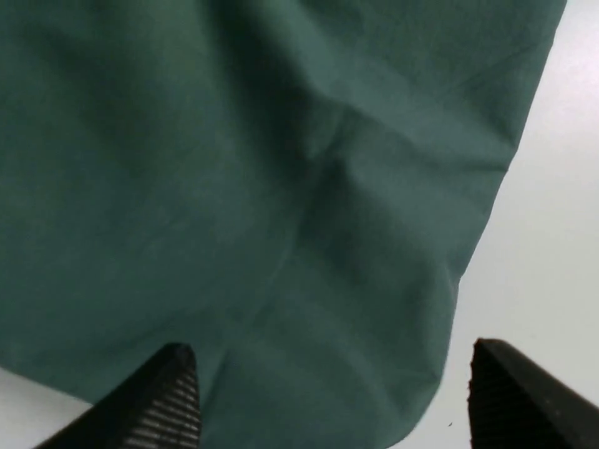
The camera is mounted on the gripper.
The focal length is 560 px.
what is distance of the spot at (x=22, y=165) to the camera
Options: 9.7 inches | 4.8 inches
9.7 inches
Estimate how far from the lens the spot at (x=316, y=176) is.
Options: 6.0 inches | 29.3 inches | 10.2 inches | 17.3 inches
10.2 inches
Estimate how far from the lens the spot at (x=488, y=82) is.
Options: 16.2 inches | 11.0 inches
11.0 inches
